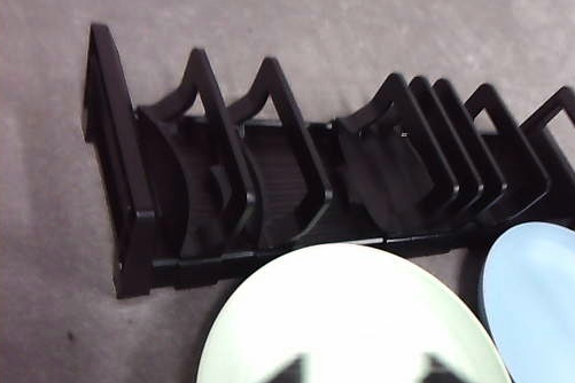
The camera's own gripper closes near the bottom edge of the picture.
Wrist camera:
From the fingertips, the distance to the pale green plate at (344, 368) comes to 0.19 meters.
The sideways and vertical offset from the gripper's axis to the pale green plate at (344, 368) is 0.01 meters left and 0.10 meters down.
